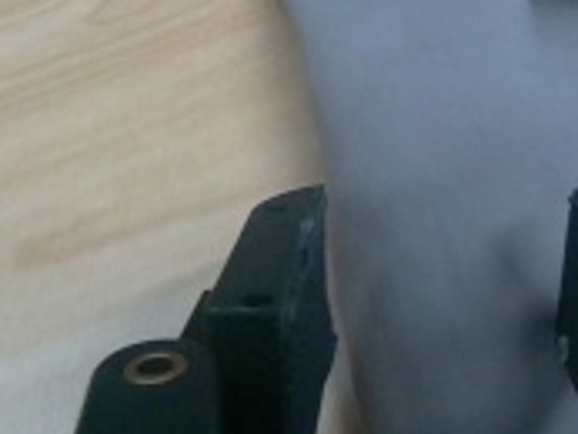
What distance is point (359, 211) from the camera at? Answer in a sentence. Looking through the camera, point (359, 211) is about 0.114 m away.
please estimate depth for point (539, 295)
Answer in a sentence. In camera coordinates, point (539, 295) has a depth of 0.101 m.
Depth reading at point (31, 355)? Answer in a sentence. Looking through the camera, point (31, 355) is about 0.139 m away.
